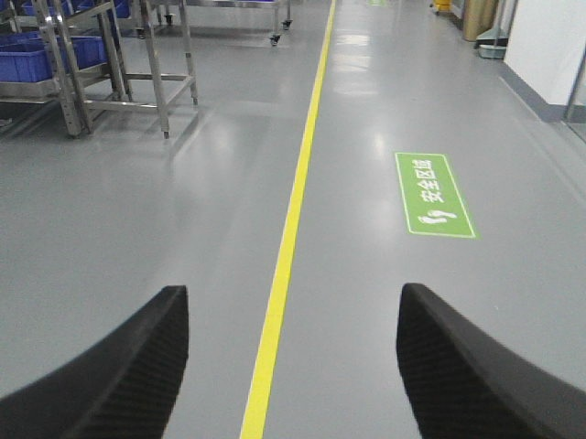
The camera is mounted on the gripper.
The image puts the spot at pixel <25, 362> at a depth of 131 cm.
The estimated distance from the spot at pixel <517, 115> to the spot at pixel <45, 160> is 288 cm.
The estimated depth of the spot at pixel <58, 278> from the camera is 162 cm.
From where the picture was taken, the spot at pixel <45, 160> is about 240 cm away.
